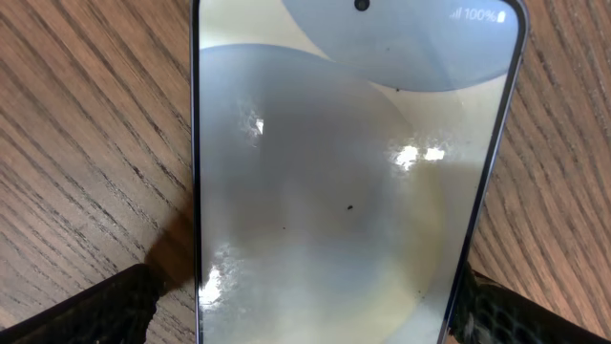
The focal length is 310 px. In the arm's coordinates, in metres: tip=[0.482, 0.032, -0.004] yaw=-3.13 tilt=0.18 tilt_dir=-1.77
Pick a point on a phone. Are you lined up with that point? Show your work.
Phone: at (350, 92)
Spot straight below the gripper: (303, 282)
Error right in the picture ≈ 0.013 m
Error up in the picture ≈ 0.057 m
Picture right, in the arm's axes = (cos(yaw), sin(yaw)) = (cos(-3.13), sin(-3.13)) = (-1.000, -0.012)
Picture up, in the arm's axes = (-sin(yaw), cos(yaw)) = (0.012, -1.000)
Move = error right × picture right + error up × picture up = 0.013 × (-1.000, -0.012) + 0.057 × (0.012, -1.000) = (-0.012, -0.057) m
Goal = tip + move = (0.482, 0.032) + (-0.012, -0.057) = (0.470, -0.025) m
Distance to move = √((-0.012)² + (-0.057)²) = 0.058 m
Lined up (within 0.02 m)? 0.058 ≥ 0.02, so no
